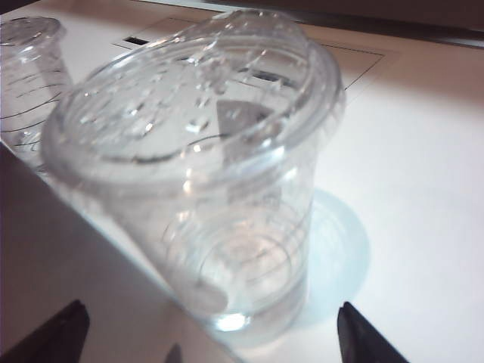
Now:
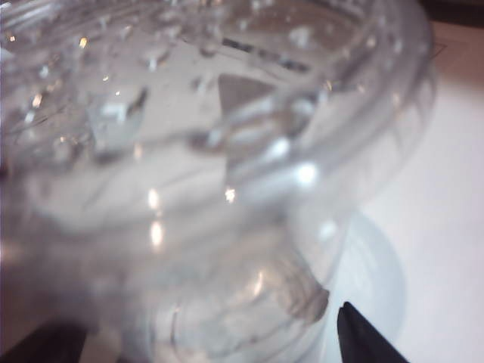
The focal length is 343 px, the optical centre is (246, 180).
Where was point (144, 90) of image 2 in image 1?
[142, 104]
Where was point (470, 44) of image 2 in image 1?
[408, 53]
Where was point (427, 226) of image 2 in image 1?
[363, 193]
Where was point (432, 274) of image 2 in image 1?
[364, 225]
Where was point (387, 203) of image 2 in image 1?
[335, 180]
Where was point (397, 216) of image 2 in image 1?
[342, 188]
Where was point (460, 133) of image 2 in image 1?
[393, 125]
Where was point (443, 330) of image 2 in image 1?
[369, 259]
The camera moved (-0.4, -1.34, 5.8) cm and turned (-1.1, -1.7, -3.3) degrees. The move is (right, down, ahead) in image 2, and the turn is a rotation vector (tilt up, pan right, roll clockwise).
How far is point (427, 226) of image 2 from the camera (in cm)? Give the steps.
In image 1: (363, 193)
Lens distortion: small
With the camera's turn undone = (363, 193) rotated by (1.1, 1.7, 3.3) degrees = (374, 194)
Parallax in x = 374 − 427 = -53 px
Pixels from centre = 374 − 246 = 128 px
Depth = (focal length × move right − pixels from centre × move ahead) / parallax = (343 × (-0.4) − 128 × 5.8) / (-53) = (-137.2 − 742.4) / (-53) = -879.6 / (-53) = 16.6 cm
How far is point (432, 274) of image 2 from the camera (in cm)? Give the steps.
In image 1: (364, 225)
Lens distortion: small
With the camera's turn undone = (364, 225) rotated by (1.1, 1.7, 3.3) degrees = (373, 226)
Parallax in x = 373 − 432 = -59 px
Pixels from centre = 373 − 246 = 127 px
Depth = (focal length × move right − pixels from centre × move ahead) / parallax = (343 × (-0.4) − 127 × 5.8) / (-59) = (-137.2 − 736.6) / (-59) = -873.8 / (-59) = 14.8 cm
